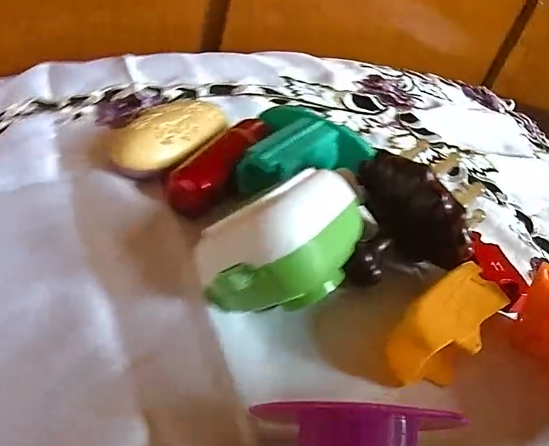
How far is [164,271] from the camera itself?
6.67 inches

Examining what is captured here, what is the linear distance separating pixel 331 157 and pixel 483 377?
130mm

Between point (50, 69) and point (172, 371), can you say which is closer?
point (172, 371)

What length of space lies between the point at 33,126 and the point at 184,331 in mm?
183

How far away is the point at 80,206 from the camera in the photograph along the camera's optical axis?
0.629 feet

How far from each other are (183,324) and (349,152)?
0.408ft

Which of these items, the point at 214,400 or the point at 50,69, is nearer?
the point at 214,400

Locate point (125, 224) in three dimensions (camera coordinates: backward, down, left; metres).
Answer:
(-0.187, -0.002, 0.066)

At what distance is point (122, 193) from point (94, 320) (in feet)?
0.245

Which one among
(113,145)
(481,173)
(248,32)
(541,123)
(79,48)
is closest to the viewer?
(113,145)

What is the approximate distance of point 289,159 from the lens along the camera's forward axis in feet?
0.649

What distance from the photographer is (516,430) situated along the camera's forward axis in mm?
139

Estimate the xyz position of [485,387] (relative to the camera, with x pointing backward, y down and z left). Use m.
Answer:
(-0.153, 0.065, -0.086)

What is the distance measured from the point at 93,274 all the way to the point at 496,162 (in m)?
0.303

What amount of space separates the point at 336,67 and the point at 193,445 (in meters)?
0.356

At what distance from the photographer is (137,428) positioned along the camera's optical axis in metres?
0.118

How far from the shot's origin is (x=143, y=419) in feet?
0.397

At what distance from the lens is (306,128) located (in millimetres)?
217

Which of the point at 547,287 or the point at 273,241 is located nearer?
the point at 273,241

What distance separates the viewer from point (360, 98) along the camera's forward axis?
0.345 meters

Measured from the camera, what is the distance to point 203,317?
0.156 metres

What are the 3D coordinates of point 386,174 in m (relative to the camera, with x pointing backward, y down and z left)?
(-0.179, -0.021, -0.046)

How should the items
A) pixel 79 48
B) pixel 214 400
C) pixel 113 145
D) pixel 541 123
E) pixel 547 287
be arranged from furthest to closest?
1. pixel 541 123
2. pixel 79 48
3. pixel 113 145
4. pixel 547 287
5. pixel 214 400
